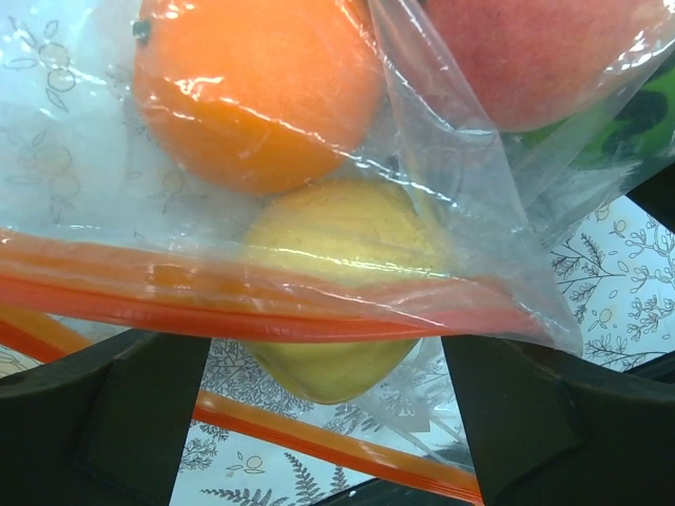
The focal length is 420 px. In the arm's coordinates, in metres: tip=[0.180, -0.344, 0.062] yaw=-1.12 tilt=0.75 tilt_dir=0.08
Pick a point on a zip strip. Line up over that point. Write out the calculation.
Zip strip: at (211, 300)
Where the gripper would land: (325, 306)
Offset right in the picture ≈ -0.040 m
Offset up in the picture ≈ 0.014 m
Picture right, in the arm's axes = (cos(yaw), sin(yaw)) = (cos(-1.12), sin(-1.12)) = (0.436, -0.900)
Picture up, in the arm's axes = (-sin(yaw), cos(yaw)) = (0.900, 0.436)
Move = offset right × picture right + offset up × picture up = -0.040 × (0.436, -0.900) + 0.014 × (0.900, 0.436) = (-0.005, 0.042) m
New position = tip + move = (0.180, -0.344) + (-0.005, 0.042) = (0.175, -0.302) m
Distance to move = √((-0.005)² + 0.042²) = 0.042 m
Lined up before the move (within 0.02 m)? 0.042 ≥ 0.02, so no
